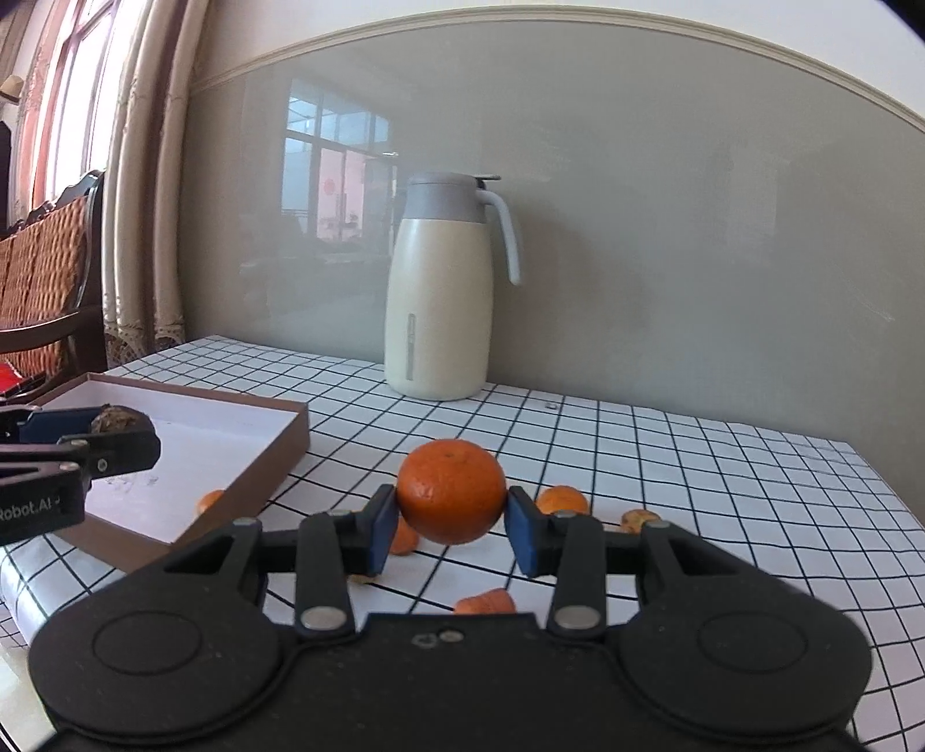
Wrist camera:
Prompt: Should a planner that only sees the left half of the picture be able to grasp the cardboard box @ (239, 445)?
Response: Yes.

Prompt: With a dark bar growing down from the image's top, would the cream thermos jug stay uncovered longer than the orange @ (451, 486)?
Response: No.

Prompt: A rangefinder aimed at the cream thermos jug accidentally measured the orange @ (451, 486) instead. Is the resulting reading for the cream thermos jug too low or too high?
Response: Too low.

